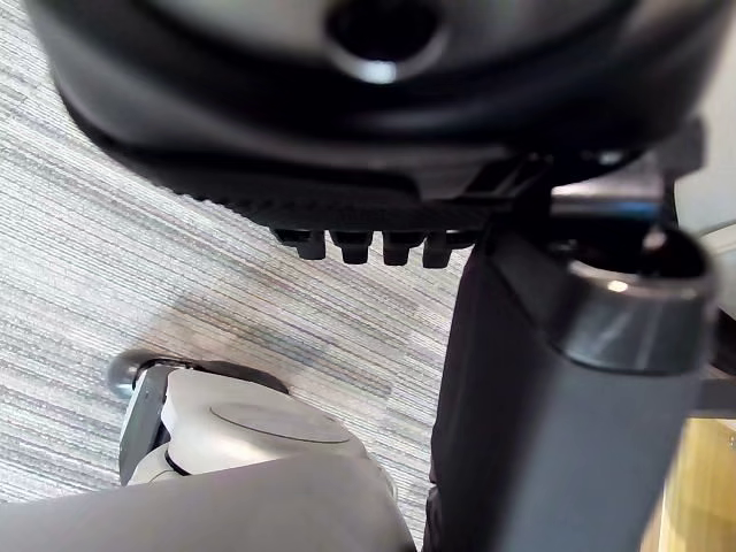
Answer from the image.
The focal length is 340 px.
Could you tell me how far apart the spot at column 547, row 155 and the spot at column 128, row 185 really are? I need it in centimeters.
I get 47.3 cm.

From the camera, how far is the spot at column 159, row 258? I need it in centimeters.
Depth: 38.8 cm.

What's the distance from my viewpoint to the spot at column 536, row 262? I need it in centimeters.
It's 4.5 cm away.

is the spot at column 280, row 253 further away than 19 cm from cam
Yes.

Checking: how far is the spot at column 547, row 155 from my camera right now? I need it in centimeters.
I'd estimate 4.8 cm.

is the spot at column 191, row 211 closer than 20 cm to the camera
No.

